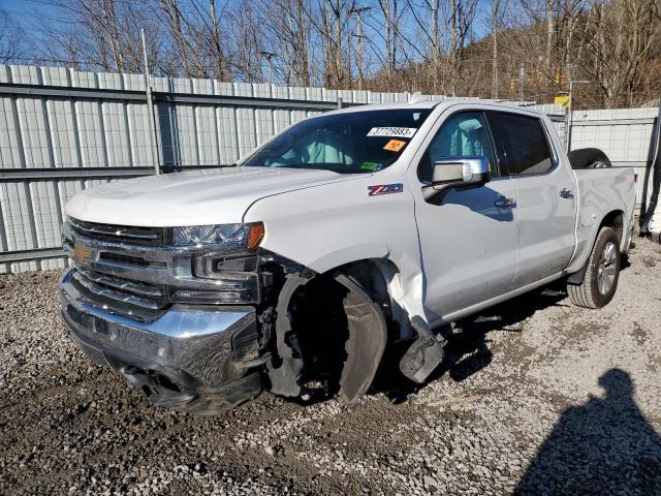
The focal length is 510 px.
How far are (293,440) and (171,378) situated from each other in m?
0.95

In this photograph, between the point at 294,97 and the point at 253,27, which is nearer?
the point at 294,97

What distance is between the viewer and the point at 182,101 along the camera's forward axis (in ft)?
25.3

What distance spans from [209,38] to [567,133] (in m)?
9.92

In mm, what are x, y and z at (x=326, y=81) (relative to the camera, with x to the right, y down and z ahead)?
(-107, -4953, 15055)

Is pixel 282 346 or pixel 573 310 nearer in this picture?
pixel 282 346

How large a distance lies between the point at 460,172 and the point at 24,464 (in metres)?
2.89

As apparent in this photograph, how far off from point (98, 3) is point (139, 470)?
15261 mm

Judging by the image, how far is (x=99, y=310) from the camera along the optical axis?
2.67 meters

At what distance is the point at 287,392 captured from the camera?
2520mm

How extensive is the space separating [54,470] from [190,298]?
1.28 meters

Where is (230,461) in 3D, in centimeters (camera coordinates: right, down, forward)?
(-55, 117, 279)

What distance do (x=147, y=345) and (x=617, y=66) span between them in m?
17.4

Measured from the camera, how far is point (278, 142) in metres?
4.18

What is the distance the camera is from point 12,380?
3711 mm

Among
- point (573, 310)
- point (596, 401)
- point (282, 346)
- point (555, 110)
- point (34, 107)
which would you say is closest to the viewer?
point (282, 346)

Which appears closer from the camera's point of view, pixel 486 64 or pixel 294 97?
pixel 294 97

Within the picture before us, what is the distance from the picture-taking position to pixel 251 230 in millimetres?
2338

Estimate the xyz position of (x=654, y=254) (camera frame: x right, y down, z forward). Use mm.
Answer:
(5034, 104, 7883)

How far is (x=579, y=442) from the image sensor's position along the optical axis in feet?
9.62

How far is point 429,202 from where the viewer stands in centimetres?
315

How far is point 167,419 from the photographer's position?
10.5 ft

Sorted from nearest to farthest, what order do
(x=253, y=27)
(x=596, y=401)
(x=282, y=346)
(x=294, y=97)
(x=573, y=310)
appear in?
(x=282, y=346), (x=596, y=401), (x=573, y=310), (x=294, y=97), (x=253, y=27)
